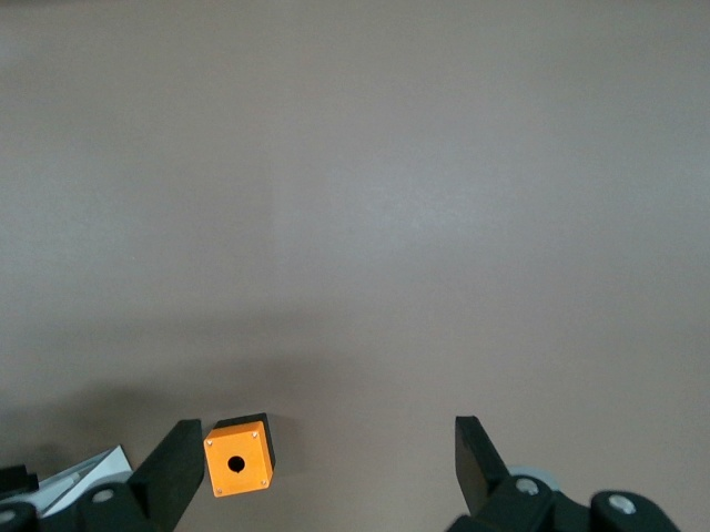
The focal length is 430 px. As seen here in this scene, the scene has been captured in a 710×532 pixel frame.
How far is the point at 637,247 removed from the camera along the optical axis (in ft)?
2.020

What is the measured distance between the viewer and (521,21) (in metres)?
0.596

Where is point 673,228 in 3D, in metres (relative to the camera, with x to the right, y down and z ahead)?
(0.458, -0.056, 0.616)

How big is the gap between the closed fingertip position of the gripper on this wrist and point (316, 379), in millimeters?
462

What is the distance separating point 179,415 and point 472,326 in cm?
43.7

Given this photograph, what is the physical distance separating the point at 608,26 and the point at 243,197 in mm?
567

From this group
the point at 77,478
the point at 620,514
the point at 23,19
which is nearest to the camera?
the point at 620,514

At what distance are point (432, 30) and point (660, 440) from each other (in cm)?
68.3

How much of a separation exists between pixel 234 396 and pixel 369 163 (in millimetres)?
381

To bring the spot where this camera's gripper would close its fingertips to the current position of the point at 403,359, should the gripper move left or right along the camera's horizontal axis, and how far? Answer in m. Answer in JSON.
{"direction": "right", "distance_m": 0.076}

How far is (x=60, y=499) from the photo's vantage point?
458 mm

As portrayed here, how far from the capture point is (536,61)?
0.599 metres

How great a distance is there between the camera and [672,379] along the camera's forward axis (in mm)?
627

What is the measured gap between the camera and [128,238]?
0.594 meters

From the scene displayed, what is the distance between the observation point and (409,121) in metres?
0.598

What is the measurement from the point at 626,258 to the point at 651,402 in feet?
0.716

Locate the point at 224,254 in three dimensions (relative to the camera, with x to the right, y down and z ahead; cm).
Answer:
(-18.6, -1.9, 59.9)

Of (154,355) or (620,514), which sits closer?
(620,514)

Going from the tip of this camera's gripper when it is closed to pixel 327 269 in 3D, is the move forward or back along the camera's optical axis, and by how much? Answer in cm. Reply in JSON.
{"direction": "forward", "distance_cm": 44.1}

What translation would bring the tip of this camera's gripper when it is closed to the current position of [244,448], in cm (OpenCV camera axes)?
(-13.5, 17.4, 38.8)

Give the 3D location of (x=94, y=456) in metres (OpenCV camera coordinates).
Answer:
(-0.375, 0.269, 0.607)

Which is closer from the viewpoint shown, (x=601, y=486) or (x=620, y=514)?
(x=620, y=514)

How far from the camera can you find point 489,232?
0.609 m

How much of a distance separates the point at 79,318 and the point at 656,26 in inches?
35.88

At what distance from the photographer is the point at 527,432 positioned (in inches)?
24.60

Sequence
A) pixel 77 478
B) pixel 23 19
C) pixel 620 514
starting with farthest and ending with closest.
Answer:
pixel 23 19
pixel 77 478
pixel 620 514
